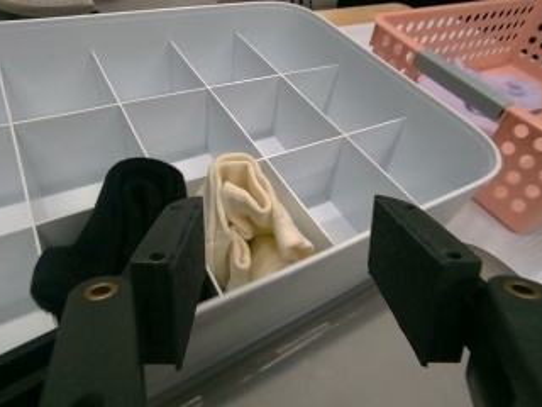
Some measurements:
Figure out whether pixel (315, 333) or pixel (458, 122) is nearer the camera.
Looks like pixel (315, 333).

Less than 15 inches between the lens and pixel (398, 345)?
yes

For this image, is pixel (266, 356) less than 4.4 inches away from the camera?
no

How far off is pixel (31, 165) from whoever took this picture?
It's 8.6 inches away.

